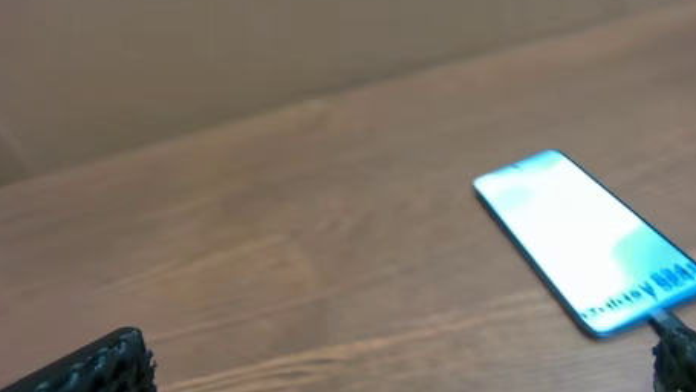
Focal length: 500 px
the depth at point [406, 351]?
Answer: 27.9 cm from the camera.
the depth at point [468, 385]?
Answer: 25.1 cm from the camera.
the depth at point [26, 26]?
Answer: 54.7 cm from the camera.
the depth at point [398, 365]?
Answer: 27.3 cm from the camera.
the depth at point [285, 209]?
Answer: 43.2 cm from the camera.
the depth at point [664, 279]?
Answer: 25.1 cm from the camera.
